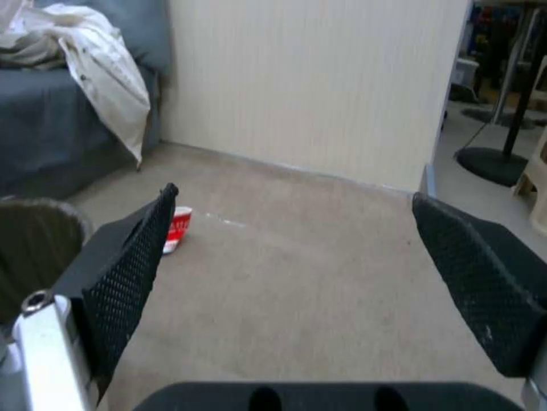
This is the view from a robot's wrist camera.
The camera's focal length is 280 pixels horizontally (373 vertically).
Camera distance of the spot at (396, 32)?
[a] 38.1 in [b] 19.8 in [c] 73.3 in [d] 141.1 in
[a] 38.1 in
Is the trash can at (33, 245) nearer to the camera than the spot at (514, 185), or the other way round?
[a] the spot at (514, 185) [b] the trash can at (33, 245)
[b] the trash can at (33, 245)
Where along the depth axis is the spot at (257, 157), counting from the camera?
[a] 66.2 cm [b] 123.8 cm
[b] 123.8 cm
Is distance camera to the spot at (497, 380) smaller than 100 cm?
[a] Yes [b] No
[a] Yes
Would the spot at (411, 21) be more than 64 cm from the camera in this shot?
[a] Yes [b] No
[a] Yes
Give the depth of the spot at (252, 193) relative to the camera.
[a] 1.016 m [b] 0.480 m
[a] 1.016 m
